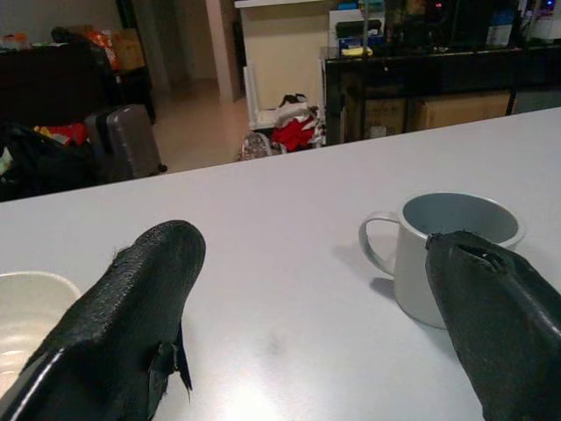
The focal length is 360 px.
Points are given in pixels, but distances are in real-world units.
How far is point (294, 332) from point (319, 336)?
0.019 meters

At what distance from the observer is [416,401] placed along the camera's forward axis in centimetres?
21.7

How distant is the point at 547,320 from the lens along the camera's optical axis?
0.206 ft

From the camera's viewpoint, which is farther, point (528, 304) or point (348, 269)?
point (348, 269)

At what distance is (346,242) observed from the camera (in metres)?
0.357

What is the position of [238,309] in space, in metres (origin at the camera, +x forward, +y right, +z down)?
(0.291, -0.036, 0.080)

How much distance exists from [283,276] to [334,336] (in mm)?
77

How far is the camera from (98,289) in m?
0.065

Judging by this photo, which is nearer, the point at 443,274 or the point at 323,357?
the point at 443,274

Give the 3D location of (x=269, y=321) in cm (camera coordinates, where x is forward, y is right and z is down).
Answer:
(27.8, -1.1, 8.7)

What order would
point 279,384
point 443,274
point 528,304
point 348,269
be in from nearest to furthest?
point 528,304
point 443,274
point 279,384
point 348,269

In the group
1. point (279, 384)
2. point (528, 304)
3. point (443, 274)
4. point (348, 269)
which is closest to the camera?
point (528, 304)

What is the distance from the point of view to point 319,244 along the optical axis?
0.359 m

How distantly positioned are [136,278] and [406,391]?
0.702 ft

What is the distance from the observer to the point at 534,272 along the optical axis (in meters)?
0.068

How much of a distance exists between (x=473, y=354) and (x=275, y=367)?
18.9 cm

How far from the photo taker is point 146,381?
65 millimetres

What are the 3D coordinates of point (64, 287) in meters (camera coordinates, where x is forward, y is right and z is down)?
(0.219, -0.135, 0.047)

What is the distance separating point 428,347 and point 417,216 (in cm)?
9.6

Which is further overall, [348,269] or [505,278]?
[348,269]

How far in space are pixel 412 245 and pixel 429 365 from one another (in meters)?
0.081

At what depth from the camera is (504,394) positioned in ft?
0.221

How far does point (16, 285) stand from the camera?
230 mm
